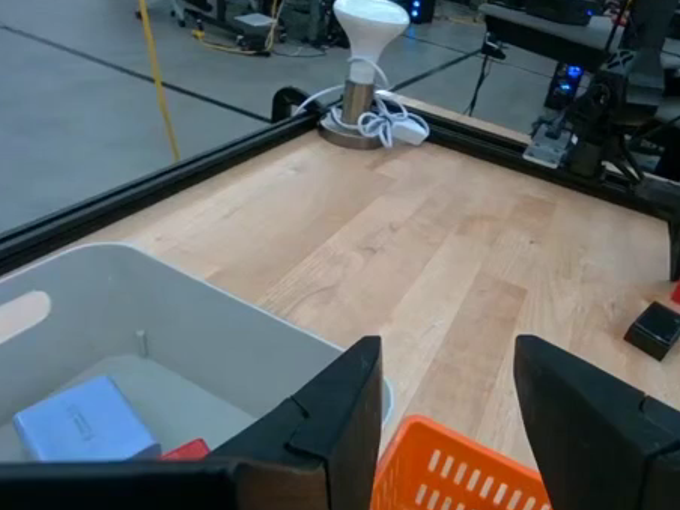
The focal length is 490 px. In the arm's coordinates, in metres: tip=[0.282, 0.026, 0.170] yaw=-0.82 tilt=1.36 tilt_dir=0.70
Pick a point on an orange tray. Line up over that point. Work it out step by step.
Orange tray: pixel (441, 480)
Where the gripper would land: below the image
Error right in the image: about 0.041 m
Error up in the image: about 0.067 m
Image right, in the arm's axes = (cos(yaw), sin(yaw)) = (cos(-0.82), sin(-0.82)) = (0.682, -0.731)
Image up, in the arm's axes = (-sin(yaw), cos(yaw)) = (0.731, 0.682)
Move = error right * image right + error up * image up = 0.041 * (0.682, -0.731) + 0.067 * (0.731, 0.682) = (0.077, 0.016) m
Target = tip + move = (0.282, 0.026) + (0.077, 0.016) = (0.359, 0.042) m
Distance to move = sqrt(0.077^2 + 0.016^2) = 0.079 m
Already lined up (within 0.02 m)? 0.079 >= 0.02, so no
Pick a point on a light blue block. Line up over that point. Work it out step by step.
Light blue block: pixel (81, 420)
Where the gripper would land: below the image
Error right in the image: about -0.139 m
Error up in the image: about 0.079 m
Image right, in the arm's axes = (cos(yaw), sin(yaw)) = (cos(-0.82), sin(-0.82)) = (0.682, -0.731)
Image up, in the arm's axes = (-sin(yaw), cos(yaw)) = (0.731, 0.682)
Move = error right * image right + error up * image up = -0.139 * (0.682, -0.731) + 0.079 * (0.731, 0.682) = (-0.037, 0.155) m
Target = tip + move = (0.282, 0.026) + (-0.037, 0.155) = (0.245, 0.181) m
Distance to move = sqrt((-0.037)^2 + 0.155^2) = 0.159 m
Already lined up (within 0.02 m)? 0.159 >= 0.02, so no
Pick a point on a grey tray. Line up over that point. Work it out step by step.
Grey tray: pixel (202, 316)
Where the gripper would land: below the image
Error right in the image: about -0.098 m
Error up in the image: about 0.131 m
Image right, in the arm's axes = (cos(yaw), sin(yaw)) = (cos(-0.82), sin(-0.82)) = (0.682, -0.731)
Image up, in the arm's axes = (-sin(yaw), cos(yaw)) = (0.731, 0.682)
Move = error right * image right + error up * image up = -0.098 * (0.682, -0.731) + 0.131 * (0.731, 0.682) = (0.029, 0.161) m
Target = tip + move = (0.282, 0.026) + (0.029, 0.161) = (0.311, 0.187) m
Distance to move = sqrt(0.029^2 + 0.161^2) = 0.164 m
Already lined up (within 0.02 m)? 0.164 >= 0.02, so no
